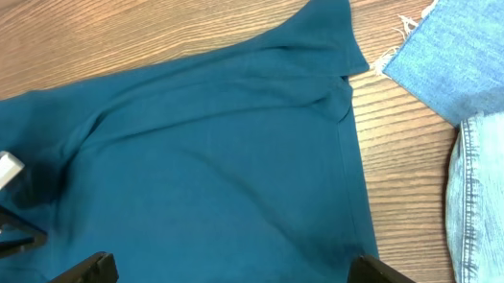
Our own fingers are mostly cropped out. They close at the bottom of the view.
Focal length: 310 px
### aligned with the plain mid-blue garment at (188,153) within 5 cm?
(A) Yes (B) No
(B) No

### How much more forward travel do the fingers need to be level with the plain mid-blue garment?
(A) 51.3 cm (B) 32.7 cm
(B) 32.7 cm

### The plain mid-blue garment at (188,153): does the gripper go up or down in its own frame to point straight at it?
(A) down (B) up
(A) down

